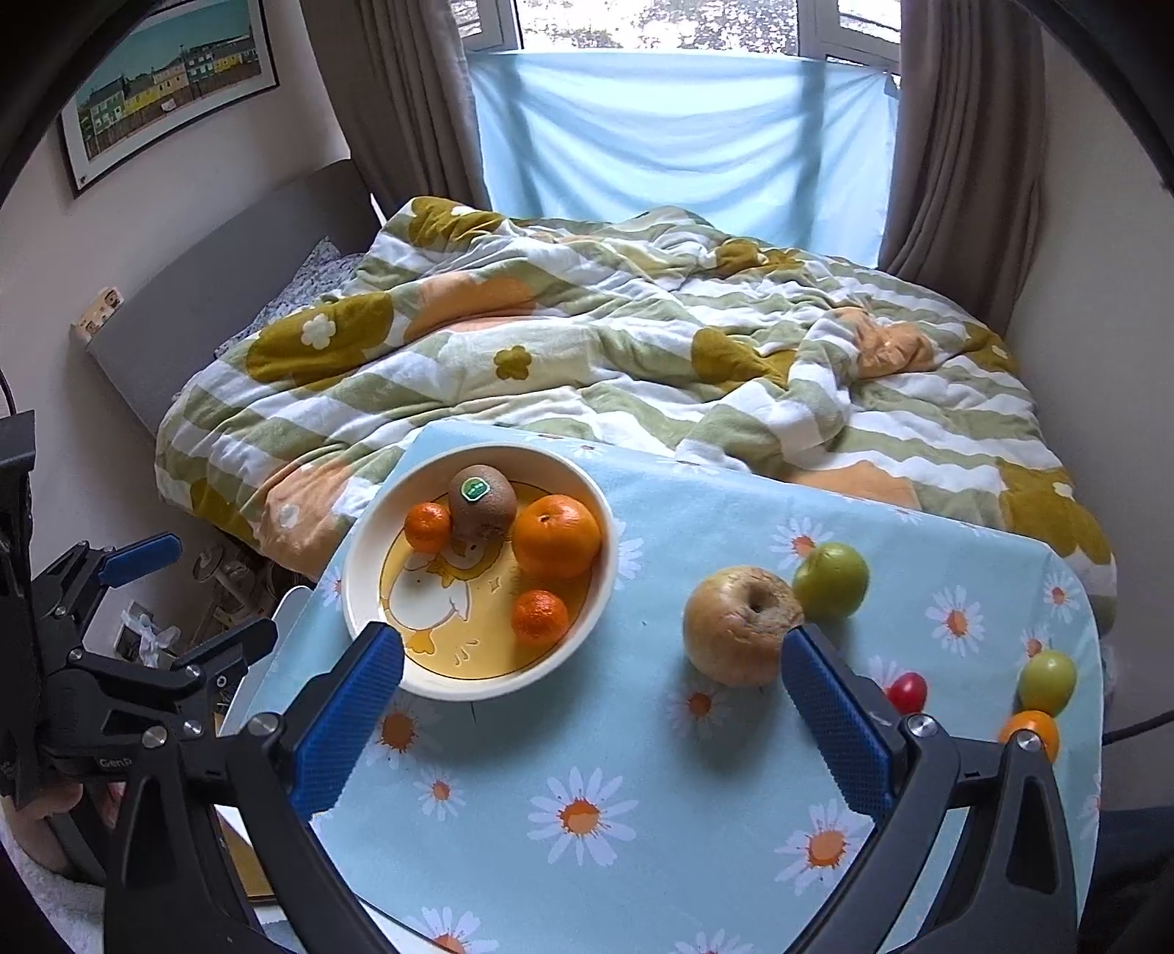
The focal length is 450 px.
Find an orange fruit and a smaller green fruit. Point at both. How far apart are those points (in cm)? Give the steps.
Orange fruit: pixel (556, 531), depth ≈ 27.8 cm
Smaller green fruit: pixel (829, 584), depth ≈ 24.6 cm
Offset in the image plane ≈ 17.1 cm
Depth offset = 27.8 − 24.6 = 3.2 cm
Total distance = √(offset in the image plane² + depth offset²) = √(17.1² + 3.2²) = 17.4 cm
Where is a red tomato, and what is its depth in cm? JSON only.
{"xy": [907, 693], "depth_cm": 21.2}
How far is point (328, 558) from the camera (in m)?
0.619
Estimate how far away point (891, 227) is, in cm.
91.0
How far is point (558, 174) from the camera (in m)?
1.211
